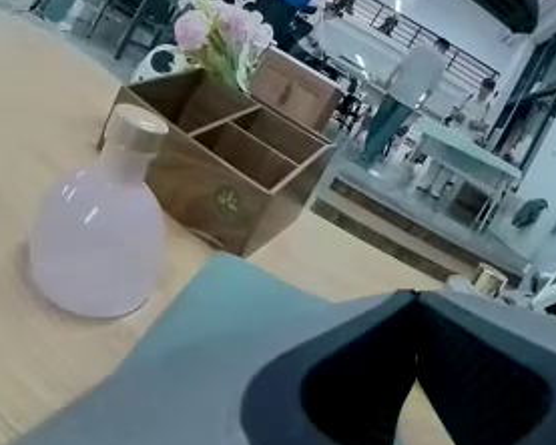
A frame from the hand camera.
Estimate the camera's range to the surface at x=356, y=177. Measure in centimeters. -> 239.5
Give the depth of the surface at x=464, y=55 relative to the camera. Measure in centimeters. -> 393.0
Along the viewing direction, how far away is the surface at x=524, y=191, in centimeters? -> 278.4
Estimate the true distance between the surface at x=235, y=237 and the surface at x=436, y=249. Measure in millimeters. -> 2032
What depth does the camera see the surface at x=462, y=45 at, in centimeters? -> 390.0
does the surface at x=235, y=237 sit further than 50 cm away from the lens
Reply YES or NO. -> NO
